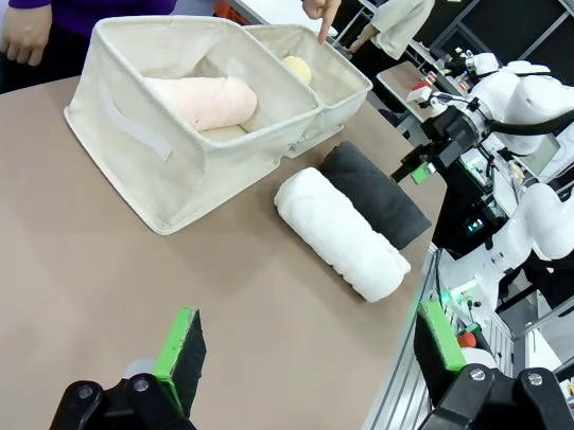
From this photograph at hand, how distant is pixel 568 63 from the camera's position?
3.195 m

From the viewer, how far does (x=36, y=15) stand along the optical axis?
0.413 metres

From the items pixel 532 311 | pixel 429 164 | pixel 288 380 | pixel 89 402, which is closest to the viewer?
pixel 89 402

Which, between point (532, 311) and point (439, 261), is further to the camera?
point (532, 311)

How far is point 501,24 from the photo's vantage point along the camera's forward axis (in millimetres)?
3512

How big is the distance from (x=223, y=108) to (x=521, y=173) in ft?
9.015

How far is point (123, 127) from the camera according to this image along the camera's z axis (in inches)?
14.88

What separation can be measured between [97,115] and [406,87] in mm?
1973

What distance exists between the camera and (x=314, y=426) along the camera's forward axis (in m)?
0.372

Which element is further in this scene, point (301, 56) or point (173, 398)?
point (301, 56)

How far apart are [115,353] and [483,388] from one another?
1.023 feet

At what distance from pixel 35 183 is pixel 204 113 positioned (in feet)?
0.818

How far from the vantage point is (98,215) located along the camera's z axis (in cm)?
37.9

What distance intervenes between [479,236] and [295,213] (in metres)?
2.365

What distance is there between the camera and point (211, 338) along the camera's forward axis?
0.373 metres

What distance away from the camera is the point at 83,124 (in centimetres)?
41.1

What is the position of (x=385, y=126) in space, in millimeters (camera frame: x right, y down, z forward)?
(281, -253, 1059)

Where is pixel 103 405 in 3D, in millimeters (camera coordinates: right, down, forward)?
(-49, 51, 86)

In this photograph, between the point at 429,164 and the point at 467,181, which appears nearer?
the point at 429,164

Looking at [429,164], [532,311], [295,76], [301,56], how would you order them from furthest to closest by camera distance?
[532,311] > [301,56] > [429,164] > [295,76]

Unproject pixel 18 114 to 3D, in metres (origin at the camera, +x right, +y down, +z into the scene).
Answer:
(-0.327, -0.119, 0.378)

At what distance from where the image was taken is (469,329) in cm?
86.5

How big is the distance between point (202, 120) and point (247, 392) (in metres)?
0.358
